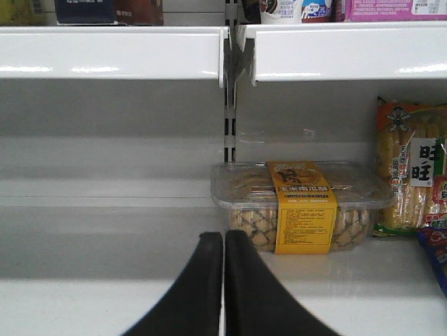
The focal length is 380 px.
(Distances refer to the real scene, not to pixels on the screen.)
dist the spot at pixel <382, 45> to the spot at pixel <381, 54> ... 5mm
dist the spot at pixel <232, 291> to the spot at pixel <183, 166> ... 544mm
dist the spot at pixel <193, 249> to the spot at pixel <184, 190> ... 133mm
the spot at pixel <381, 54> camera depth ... 213mm
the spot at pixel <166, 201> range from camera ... 657mm
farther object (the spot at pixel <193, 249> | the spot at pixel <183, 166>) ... the spot at pixel <183, 166>
